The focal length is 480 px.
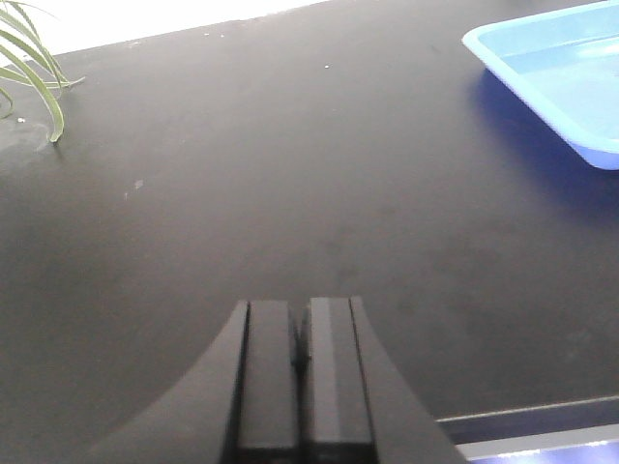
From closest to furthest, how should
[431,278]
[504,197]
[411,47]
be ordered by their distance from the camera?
1. [431,278]
2. [504,197]
3. [411,47]

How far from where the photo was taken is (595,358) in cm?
22.6

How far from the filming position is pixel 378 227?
0.32 m

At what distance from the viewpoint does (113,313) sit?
1.007ft

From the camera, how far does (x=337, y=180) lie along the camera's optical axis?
37.8 centimetres

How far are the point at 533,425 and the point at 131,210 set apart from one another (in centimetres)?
32.4

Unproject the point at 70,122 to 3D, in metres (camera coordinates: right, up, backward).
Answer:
(-0.277, 0.108, -0.576)

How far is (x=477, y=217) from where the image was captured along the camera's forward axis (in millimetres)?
315

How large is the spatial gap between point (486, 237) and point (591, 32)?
325 mm

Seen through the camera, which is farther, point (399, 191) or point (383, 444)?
point (399, 191)

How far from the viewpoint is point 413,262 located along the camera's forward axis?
29.3cm

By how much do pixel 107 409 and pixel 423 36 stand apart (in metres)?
0.53

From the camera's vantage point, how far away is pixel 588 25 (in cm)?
48.2

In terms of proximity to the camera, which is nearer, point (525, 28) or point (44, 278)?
point (44, 278)

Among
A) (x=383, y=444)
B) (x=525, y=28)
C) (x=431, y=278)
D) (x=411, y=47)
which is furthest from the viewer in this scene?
(x=411, y=47)

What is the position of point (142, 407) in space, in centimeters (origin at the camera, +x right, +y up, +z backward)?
(-8.1, -10.1, -24.7)

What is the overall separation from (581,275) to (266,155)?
26.4cm

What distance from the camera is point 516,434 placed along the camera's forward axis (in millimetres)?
215

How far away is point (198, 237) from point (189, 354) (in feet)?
0.34

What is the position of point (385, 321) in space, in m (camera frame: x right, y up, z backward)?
(0.047, -0.061, -0.263)

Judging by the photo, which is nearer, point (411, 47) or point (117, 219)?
point (117, 219)

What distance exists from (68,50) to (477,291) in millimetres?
821

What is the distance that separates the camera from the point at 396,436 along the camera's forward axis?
0.227ft
